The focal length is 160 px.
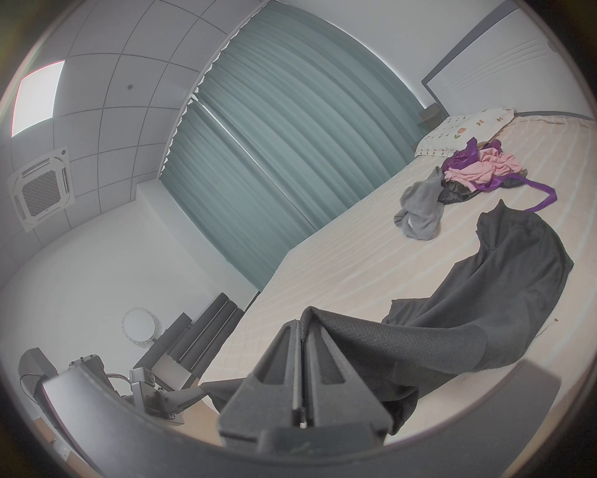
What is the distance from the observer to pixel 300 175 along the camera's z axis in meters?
1.67

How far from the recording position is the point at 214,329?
1948 mm

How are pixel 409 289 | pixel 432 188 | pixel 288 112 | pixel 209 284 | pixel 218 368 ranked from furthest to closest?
pixel 209 284 > pixel 288 112 > pixel 218 368 > pixel 432 188 > pixel 409 289

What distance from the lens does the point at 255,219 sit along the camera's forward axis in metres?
2.09

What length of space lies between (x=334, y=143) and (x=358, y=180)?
0.44 meters

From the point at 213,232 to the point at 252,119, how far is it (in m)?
1.77

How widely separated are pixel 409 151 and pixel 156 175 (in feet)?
12.61

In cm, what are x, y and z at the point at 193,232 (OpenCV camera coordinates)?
(-177.1, -10.9, 245.0)

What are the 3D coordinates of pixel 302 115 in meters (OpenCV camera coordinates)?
(0.043, -1.242, 1.374)

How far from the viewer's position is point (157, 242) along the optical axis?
2.17 m

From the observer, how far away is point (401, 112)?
110.9 centimetres

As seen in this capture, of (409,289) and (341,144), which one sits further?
(341,144)

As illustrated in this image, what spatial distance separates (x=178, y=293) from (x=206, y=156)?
2.07m

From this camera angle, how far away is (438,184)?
408 millimetres

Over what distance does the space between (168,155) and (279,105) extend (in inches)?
83.33

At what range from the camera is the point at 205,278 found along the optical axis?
2319mm

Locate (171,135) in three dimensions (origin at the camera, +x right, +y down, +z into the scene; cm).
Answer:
(-199.2, -162.5, 183.9)

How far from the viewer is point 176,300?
2.00 metres

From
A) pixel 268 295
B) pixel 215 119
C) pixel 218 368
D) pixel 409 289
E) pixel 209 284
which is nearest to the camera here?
pixel 409 289

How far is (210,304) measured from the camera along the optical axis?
2.12 m

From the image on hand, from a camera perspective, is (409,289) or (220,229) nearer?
(409,289)

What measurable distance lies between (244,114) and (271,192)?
3.209 ft

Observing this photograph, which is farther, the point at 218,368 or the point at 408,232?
the point at 218,368
